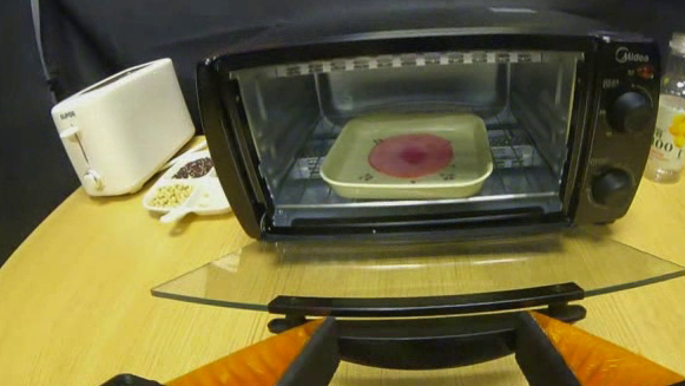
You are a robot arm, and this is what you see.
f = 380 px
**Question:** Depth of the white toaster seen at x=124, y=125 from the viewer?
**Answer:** 0.438 metres

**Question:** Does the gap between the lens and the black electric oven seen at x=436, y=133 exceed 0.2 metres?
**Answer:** yes

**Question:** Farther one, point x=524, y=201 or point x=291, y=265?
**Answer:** point x=291, y=265

